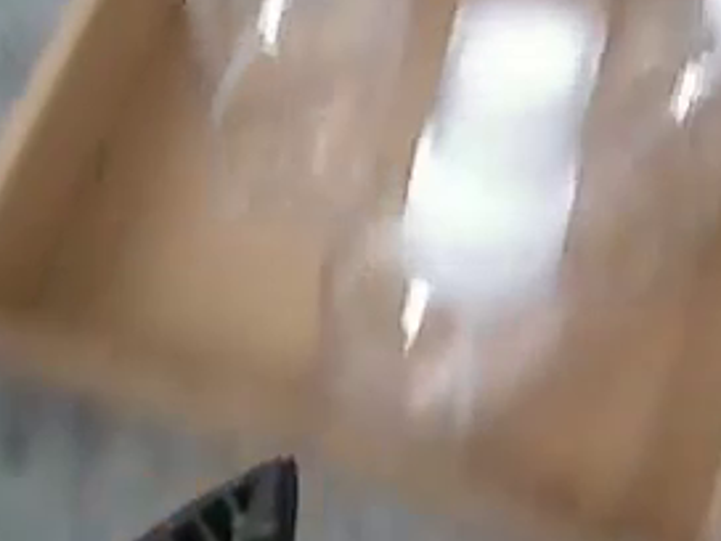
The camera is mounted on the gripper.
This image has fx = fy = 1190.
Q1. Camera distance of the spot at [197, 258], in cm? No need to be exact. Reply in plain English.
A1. In this image, the depth of the spot at [197, 258] is roughly 29 centimetres.

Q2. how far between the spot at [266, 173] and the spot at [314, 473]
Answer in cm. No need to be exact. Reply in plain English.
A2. The real-world distance between the spot at [266, 173] and the spot at [314, 473] is approximately 8 centimetres.

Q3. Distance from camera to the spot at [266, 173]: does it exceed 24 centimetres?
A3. yes

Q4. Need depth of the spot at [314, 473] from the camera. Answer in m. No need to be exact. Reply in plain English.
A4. The camera is separated from the spot at [314, 473] by 0.27 metres.

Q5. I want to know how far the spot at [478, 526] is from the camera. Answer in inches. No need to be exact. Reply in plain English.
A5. From the lens, the spot at [478, 526] is about 10 inches away.

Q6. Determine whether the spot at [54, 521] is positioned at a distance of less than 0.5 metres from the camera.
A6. yes

